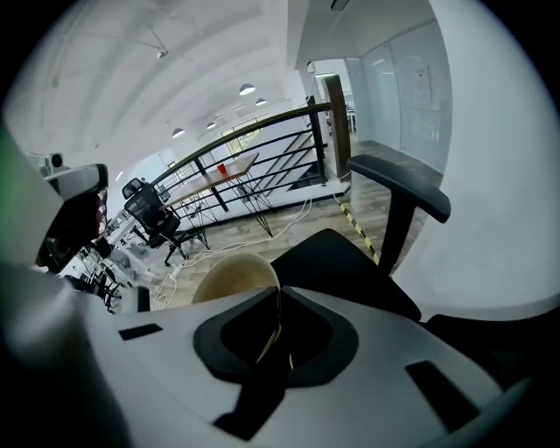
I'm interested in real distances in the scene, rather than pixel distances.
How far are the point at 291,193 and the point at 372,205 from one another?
39.08 inches

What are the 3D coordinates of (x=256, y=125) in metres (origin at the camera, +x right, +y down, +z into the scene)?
(-0.215, -0.993, 1.169)

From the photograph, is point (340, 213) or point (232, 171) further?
point (340, 213)

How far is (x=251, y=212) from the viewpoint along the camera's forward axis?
5.687 feet

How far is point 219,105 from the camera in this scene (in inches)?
188.73

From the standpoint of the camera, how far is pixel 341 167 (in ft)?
4.611

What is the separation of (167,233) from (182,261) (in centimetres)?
44.5

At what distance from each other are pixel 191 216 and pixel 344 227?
7.886 ft

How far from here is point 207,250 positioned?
1544mm

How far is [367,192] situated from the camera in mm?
1440

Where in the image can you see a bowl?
(228, 282)

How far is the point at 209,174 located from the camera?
1.270 metres

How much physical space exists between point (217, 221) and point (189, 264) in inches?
28.38

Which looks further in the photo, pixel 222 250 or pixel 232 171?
pixel 222 250

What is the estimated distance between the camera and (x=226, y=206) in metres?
1.882

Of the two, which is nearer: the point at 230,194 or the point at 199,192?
the point at 199,192

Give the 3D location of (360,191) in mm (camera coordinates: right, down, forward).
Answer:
(1040, -395, 1493)

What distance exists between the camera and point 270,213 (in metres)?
1.705
